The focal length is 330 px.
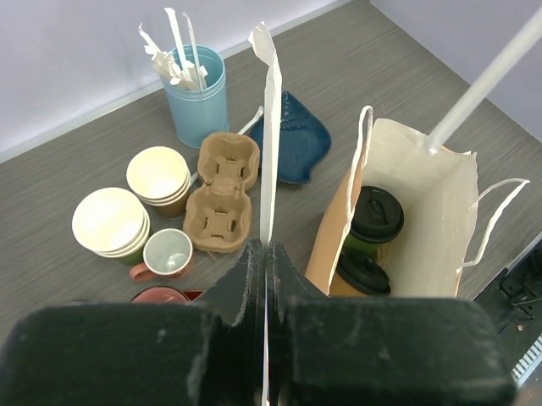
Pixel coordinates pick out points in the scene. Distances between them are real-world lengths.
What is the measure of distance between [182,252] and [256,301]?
0.483 metres

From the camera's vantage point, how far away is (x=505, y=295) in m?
0.573

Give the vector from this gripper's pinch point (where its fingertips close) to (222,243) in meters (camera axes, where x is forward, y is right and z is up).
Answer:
(0.360, -0.072, -0.041)

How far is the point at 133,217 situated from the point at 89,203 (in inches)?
2.42

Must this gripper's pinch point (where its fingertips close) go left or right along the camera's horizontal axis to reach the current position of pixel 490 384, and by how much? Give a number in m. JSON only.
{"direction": "right", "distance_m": 0.023}

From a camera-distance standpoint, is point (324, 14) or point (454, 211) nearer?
point (454, 211)

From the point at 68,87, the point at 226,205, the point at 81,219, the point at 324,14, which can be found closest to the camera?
the point at 81,219

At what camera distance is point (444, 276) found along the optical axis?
1.123 ft

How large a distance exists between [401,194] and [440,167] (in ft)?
0.282

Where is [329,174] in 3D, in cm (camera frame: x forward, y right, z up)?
(65.1, 11.2, 5.9)

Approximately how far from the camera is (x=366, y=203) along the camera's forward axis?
0.462 meters

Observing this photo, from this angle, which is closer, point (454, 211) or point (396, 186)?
point (454, 211)

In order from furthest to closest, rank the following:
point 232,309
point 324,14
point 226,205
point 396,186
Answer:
point 324,14, point 226,205, point 396,186, point 232,309

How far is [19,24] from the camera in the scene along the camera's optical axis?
0.498 m

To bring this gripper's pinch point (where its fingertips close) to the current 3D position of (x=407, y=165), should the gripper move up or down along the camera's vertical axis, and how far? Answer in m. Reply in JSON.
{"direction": "up", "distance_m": 0.068}

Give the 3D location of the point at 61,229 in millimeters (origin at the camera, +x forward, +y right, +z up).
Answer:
(563, -360, -43)

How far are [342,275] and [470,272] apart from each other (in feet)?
0.971

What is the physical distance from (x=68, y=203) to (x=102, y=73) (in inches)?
10.37

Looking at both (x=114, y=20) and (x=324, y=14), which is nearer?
(x=114, y=20)

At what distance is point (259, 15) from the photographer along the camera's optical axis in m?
0.780

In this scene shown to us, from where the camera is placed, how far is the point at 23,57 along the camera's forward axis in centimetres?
53.4

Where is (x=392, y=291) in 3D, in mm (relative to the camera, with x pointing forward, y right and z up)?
(460, 168, -120)

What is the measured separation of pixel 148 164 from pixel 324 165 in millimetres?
332

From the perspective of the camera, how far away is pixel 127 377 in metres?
0.030

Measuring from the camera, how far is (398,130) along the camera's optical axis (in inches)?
14.89

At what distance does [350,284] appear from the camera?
0.439 m

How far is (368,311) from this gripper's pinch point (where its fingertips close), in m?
0.116
